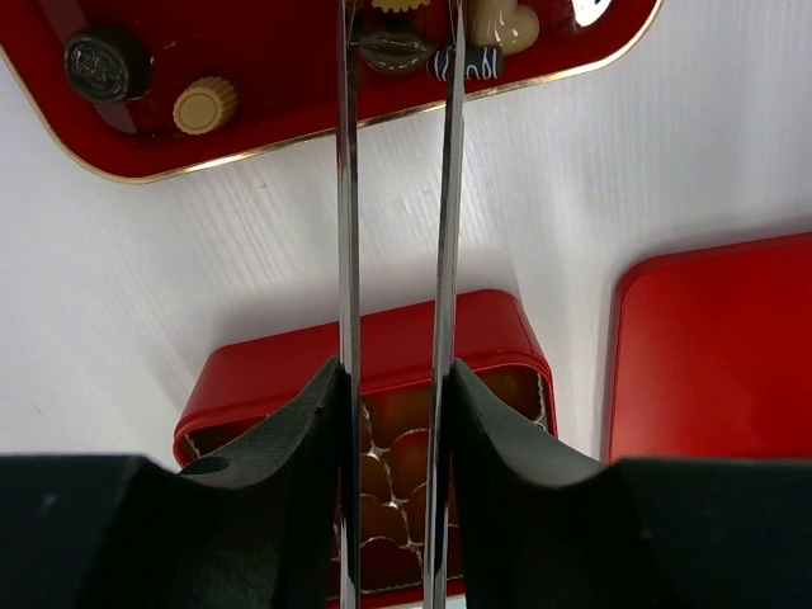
pointing line of jaws within 0.03 metres of the tan heart
Reply YES or NO.

NO.

Distance of the dark round seen at (108, 69) from the gripper fingertips, in meters? Round it.

0.16 metres.

From the fingertips, how far forward (along the gripper axis) is the tan heart, in meters? Round it.

0.12 metres.

